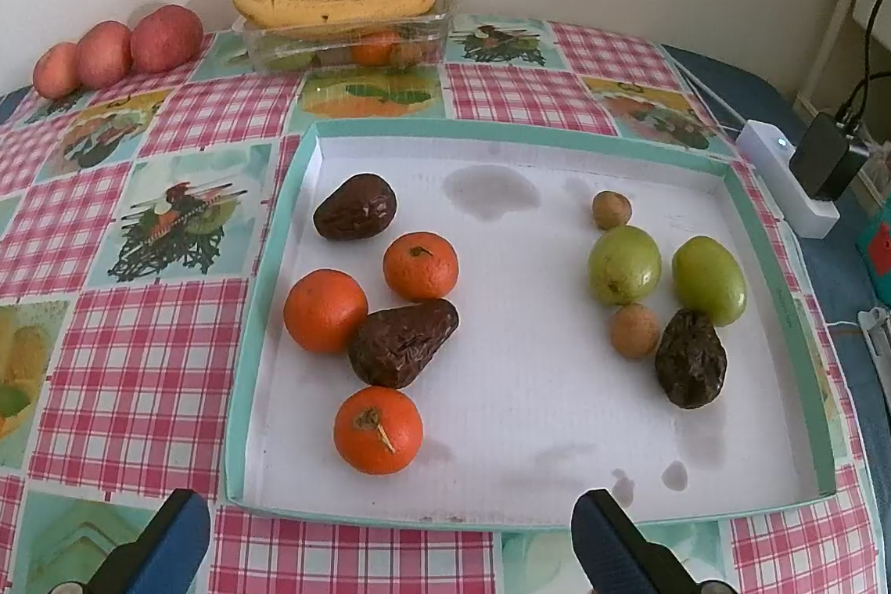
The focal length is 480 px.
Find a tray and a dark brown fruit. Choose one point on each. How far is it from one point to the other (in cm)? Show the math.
Tray: pixel (535, 412), depth ≈ 21.4 cm
Dark brown fruit: pixel (391, 345), depth ≈ 20.1 cm
Difference across the image ≈ 7.3 cm
Depth difference = 21.4 - 20.1 = 1.3 cm
Straight-line distance = √(difference across the image² + depth difference²) = √(7.3² + 1.3²) = 7.4 cm
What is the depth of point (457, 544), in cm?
19.2
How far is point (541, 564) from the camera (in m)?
0.18
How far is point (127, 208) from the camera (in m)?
0.30
